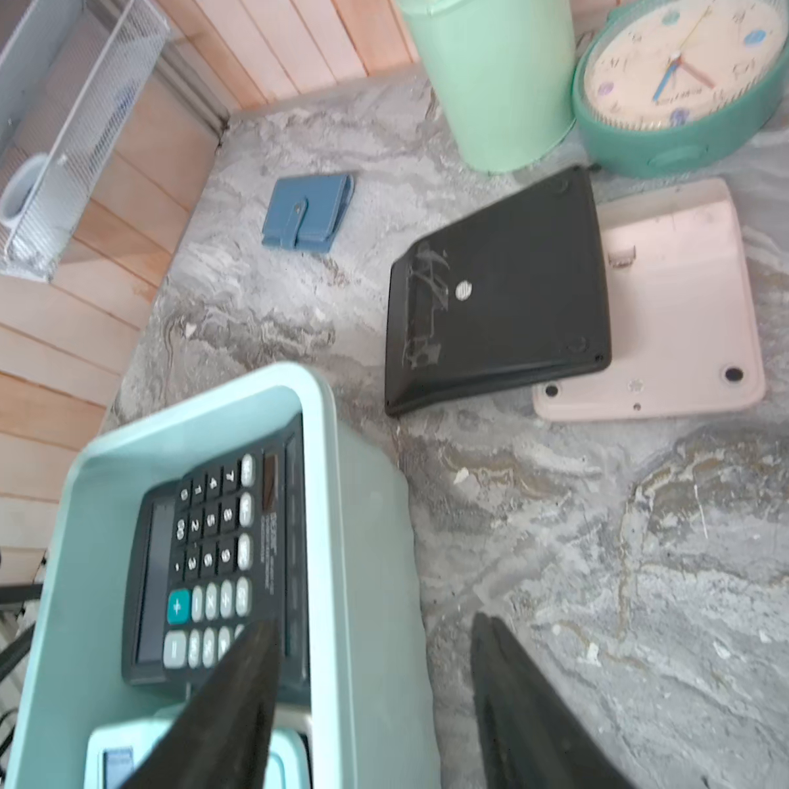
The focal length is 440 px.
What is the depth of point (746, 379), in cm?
23.7
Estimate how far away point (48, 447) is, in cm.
58.4
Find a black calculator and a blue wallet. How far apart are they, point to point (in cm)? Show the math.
Black calculator: pixel (217, 571), depth ≈ 26.1 cm
Blue wallet: pixel (309, 198), depth ≈ 47.8 cm
Difference across the image ≈ 29.3 cm
Depth difference = 47.8 - 26.1 = 21.7 cm
Total distance = √(difference across the image² + depth difference²) = √(29.3² + 21.7²) = 36.5 cm
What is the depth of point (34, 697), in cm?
24.8
